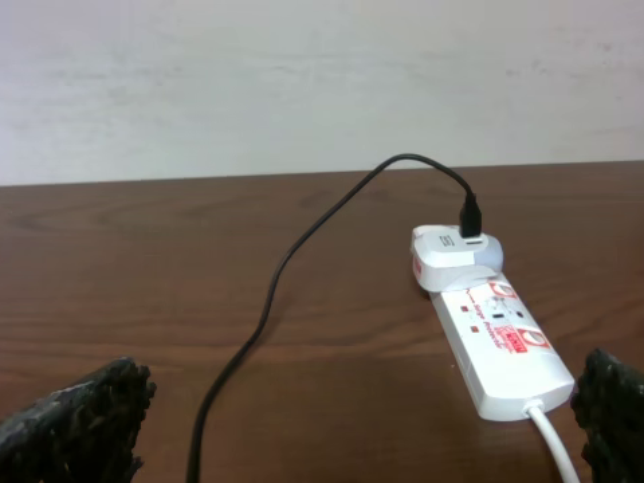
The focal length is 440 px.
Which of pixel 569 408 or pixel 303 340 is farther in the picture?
pixel 303 340

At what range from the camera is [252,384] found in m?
0.31

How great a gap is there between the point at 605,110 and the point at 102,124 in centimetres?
68.8

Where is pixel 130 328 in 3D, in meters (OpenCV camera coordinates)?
(-0.155, 0.071, 0.365)

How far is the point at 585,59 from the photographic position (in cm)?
55.2

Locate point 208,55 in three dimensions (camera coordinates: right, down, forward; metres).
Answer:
(-0.138, -0.228, 0.540)

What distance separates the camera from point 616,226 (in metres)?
0.47

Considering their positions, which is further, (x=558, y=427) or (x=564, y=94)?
(x=564, y=94)

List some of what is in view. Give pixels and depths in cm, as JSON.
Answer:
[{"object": "white adapter", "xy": [456, 252], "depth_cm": 33.8}]

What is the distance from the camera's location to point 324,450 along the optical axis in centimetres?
26.3

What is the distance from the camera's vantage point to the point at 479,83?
56.6cm

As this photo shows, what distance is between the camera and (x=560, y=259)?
0.42 m

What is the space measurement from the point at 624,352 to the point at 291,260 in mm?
295

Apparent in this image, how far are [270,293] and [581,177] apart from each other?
473 mm

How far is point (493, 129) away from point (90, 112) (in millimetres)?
537

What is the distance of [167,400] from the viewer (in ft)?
0.99

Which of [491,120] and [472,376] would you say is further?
[491,120]

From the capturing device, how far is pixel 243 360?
1.081 ft
